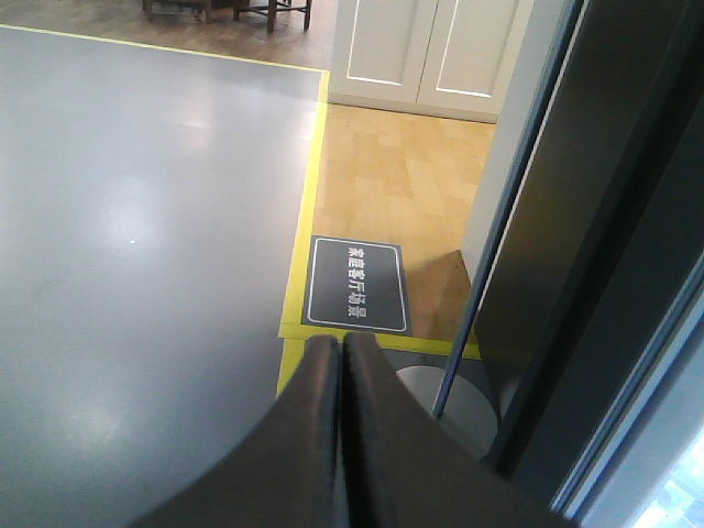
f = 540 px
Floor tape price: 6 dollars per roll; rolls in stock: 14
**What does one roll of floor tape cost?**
6 dollars

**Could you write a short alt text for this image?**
A robot gripper points toward an indoor floor where grey and wood-look areas are divided by yellow tape.

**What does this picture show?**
It shows an indoor space seen past a dark gripper, with a shiny grey floor, yellow border lines, a dark sign with Chinese text on the floor, white cabinet doors and a tall dark panel on the right.

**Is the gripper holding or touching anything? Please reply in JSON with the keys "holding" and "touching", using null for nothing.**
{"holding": null, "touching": null}

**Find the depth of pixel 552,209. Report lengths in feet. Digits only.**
3.4

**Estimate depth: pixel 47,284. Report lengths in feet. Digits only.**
4.9

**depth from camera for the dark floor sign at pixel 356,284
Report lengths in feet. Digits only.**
5.4

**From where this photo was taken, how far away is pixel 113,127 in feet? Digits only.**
7.7

